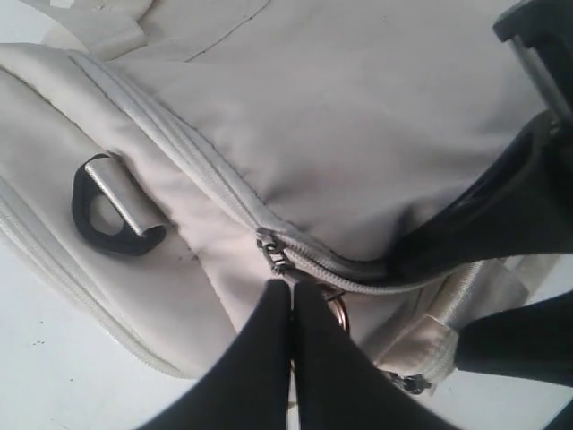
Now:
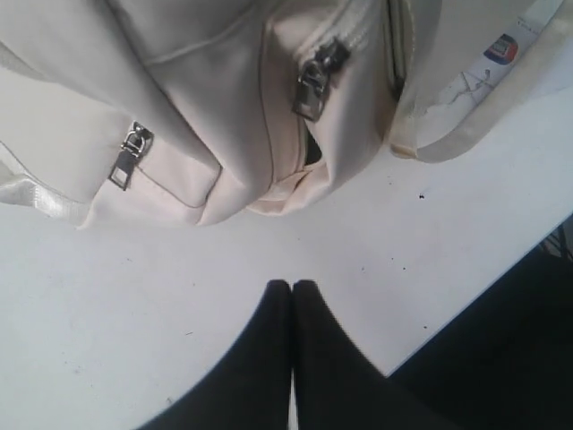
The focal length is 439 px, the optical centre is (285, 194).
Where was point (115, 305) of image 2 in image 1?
out of view
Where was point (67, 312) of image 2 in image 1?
out of view
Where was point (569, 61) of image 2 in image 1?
out of view
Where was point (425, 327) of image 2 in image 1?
out of view
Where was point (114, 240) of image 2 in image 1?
hidden
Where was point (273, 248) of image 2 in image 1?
hidden
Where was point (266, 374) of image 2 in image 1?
on the gripper
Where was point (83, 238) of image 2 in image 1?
hidden
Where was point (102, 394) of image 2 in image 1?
out of view
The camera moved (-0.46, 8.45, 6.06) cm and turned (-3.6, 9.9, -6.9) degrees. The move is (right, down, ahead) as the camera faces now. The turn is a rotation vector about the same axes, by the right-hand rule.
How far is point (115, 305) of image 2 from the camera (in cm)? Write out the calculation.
In image 1: out of view, so can't triangulate
Depth ≈ 27.4 cm
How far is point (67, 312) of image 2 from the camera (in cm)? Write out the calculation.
In image 1: out of view, so can't triangulate
Depth ≈ 27.1 cm
